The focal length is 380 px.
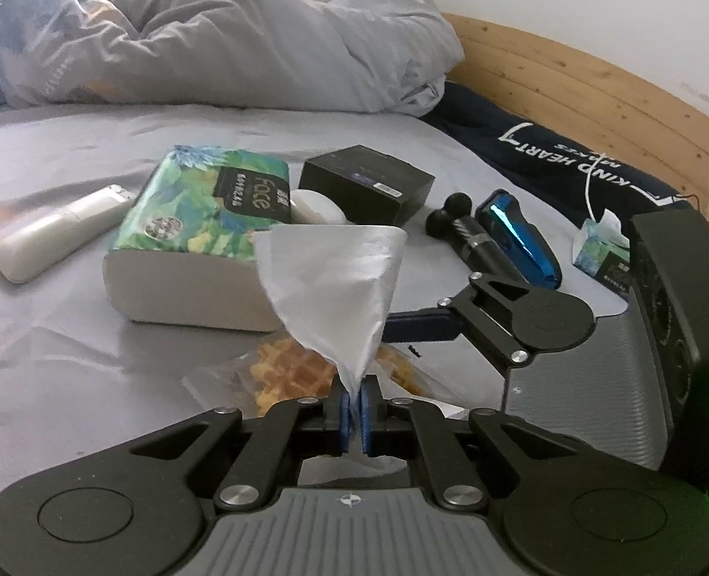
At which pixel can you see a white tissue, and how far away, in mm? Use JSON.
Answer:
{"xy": [337, 294], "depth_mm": 148}

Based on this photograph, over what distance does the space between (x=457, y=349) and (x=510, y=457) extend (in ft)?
0.599

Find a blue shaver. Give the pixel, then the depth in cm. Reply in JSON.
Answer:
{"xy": [518, 239], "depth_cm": 37.2}

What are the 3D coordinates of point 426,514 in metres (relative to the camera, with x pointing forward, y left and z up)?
(0.052, -0.012, -0.036)

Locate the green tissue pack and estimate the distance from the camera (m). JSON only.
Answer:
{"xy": [201, 234], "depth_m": 0.174}

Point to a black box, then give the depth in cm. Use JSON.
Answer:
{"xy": [367, 183], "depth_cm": 32.6}

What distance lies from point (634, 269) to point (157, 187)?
0.244m

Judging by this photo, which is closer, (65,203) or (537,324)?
(537,324)

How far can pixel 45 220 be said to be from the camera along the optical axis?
191 mm

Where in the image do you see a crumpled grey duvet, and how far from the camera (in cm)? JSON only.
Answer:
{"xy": [216, 42], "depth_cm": 49.4}

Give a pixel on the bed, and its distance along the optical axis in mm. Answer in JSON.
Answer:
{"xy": [40, 355], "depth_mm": 142}

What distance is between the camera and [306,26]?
1.976 ft

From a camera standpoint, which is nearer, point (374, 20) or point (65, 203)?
point (65, 203)

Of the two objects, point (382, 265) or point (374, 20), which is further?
point (374, 20)

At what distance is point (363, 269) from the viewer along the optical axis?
15.4cm

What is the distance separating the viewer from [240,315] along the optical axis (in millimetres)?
191

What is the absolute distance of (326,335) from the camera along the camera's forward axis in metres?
0.142

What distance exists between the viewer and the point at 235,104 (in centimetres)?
57.9

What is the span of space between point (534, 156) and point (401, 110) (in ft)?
1.259

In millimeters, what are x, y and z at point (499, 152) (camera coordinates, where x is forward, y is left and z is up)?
(756, -320, 301)

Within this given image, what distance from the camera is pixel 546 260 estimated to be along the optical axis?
0.344m

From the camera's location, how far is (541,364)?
0.461 feet

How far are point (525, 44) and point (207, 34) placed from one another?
38.14 inches
